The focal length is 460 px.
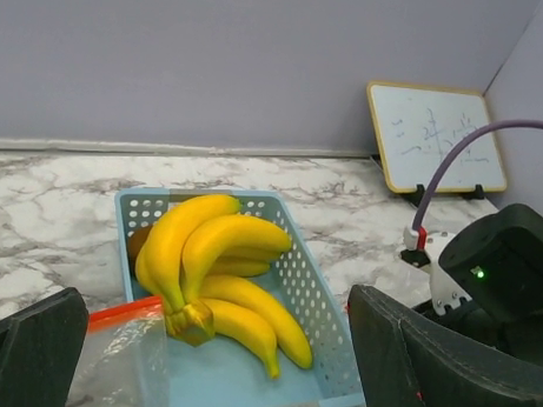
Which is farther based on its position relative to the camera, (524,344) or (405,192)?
(405,192)

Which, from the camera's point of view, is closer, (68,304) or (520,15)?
(68,304)

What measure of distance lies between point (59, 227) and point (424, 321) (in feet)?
1.780

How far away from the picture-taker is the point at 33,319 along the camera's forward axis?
0.105 m

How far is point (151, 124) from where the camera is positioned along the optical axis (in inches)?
29.63

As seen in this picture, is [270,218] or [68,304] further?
[270,218]

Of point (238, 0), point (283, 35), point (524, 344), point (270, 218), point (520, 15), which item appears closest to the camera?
point (524, 344)

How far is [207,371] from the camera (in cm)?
46.0

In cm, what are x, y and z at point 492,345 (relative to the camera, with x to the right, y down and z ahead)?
(17.1, 11.0, 36.1)

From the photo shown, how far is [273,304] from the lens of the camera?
510 mm

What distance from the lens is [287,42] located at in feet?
2.461

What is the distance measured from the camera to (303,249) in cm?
53.3

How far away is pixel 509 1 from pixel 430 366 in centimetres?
94.7

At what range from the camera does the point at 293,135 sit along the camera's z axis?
0.879 metres

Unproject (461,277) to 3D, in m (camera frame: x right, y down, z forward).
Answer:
(0.134, 0.053, 0.334)

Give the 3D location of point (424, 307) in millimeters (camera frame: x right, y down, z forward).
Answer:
(141, 97, 431)

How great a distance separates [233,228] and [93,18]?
36.8 cm

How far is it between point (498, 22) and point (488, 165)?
0.842 ft

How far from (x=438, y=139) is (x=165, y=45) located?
526 mm

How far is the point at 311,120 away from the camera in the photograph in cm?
87.1

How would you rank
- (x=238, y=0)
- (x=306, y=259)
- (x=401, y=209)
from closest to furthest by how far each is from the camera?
(x=306, y=259) < (x=238, y=0) < (x=401, y=209)

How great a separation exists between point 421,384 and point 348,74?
0.792 metres

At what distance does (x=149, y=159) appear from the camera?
28.73 inches
